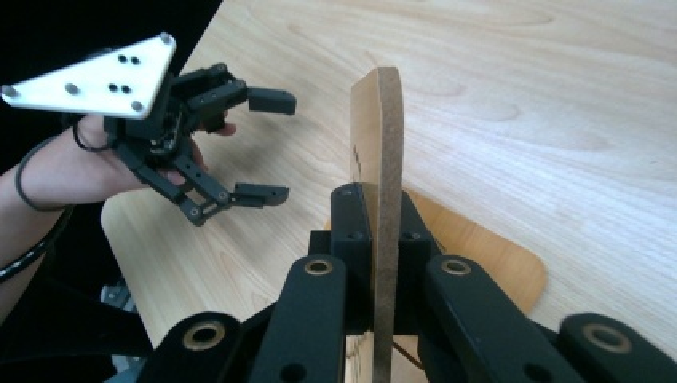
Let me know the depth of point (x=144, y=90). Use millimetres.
205
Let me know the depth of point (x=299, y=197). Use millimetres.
294
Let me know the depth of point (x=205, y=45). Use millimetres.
471
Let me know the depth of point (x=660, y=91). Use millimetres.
178
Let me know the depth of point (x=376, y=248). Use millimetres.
72
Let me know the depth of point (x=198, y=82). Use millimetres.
277
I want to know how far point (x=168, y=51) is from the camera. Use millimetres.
216
